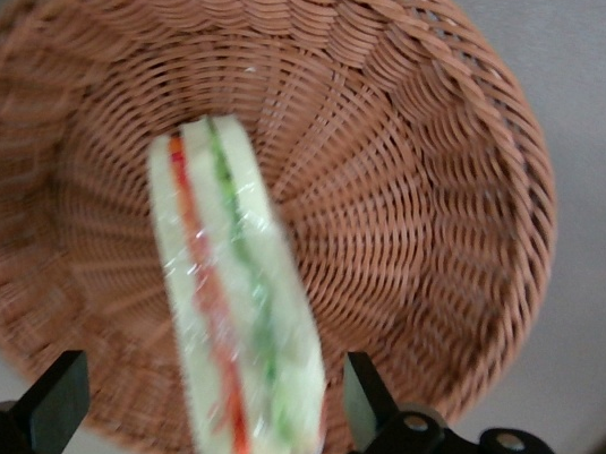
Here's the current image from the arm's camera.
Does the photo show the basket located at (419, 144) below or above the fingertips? Above.
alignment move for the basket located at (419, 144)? Right by 0.094 metres, then up by 0.079 metres.
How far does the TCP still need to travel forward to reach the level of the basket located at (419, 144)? 0.063 metres.
